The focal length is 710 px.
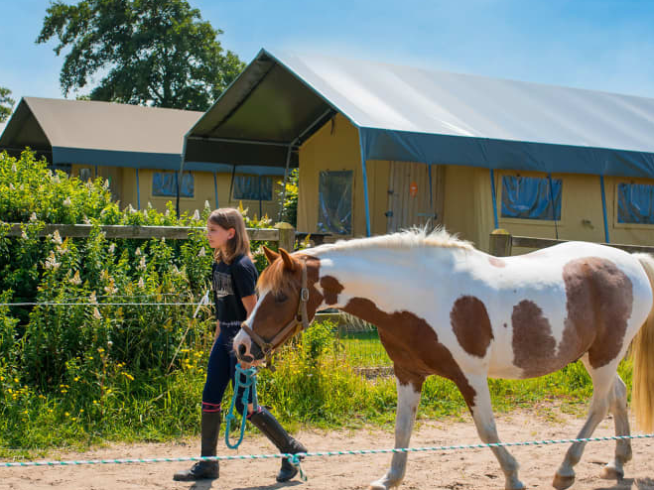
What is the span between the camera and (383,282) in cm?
378

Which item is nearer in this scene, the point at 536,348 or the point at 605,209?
the point at 536,348

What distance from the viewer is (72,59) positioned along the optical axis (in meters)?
37.3

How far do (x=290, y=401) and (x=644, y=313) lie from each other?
280 cm

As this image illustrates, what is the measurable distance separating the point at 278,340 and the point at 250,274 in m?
0.73

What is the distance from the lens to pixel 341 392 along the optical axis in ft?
19.8

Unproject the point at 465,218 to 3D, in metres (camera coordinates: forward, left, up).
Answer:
(12.61, -2.50, 0.47)

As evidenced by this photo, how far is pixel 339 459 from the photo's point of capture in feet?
16.0

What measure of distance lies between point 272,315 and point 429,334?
86cm

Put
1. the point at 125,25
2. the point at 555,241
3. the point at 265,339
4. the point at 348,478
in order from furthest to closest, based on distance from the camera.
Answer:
the point at 125,25 > the point at 555,241 > the point at 348,478 > the point at 265,339

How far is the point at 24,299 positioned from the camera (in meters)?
6.01

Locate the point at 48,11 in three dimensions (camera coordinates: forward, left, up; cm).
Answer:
(3772, 1475, 1238)

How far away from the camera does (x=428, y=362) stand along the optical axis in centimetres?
388

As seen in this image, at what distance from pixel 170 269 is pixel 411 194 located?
786 cm

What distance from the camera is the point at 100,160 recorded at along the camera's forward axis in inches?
710

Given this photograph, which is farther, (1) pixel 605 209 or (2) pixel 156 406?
(1) pixel 605 209

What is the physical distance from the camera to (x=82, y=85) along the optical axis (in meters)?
37.8

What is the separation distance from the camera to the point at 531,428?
18.7 feet

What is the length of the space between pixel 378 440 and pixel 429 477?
94cm

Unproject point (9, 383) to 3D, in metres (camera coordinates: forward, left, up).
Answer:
(5.23, 2.30, -1.00)

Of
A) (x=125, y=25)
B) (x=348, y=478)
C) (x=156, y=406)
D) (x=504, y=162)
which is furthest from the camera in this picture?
(x=125, y=25)

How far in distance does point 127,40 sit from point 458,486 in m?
36.9

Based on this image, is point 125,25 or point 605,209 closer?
point 605,209
